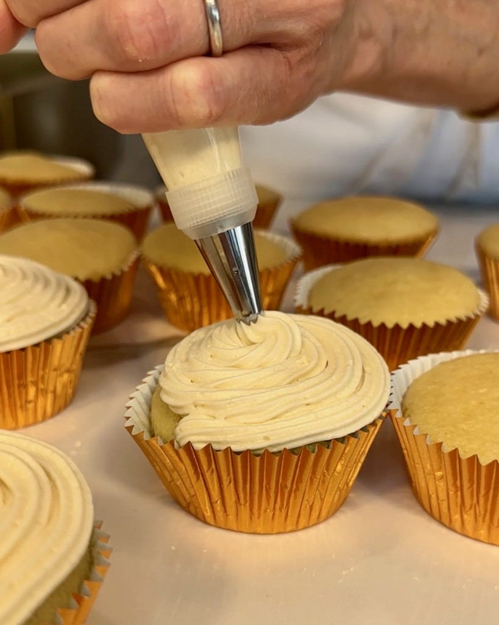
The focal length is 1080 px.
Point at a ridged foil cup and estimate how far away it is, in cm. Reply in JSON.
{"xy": [250, 475], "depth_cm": 27.9}
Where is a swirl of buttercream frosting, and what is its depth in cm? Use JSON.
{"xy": [272, 383], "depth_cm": 28.5}
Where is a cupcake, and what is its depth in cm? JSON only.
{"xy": [262, 420], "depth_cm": 27.7}
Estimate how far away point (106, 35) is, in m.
0.242
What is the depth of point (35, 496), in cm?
23.7
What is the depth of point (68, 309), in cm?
33.4
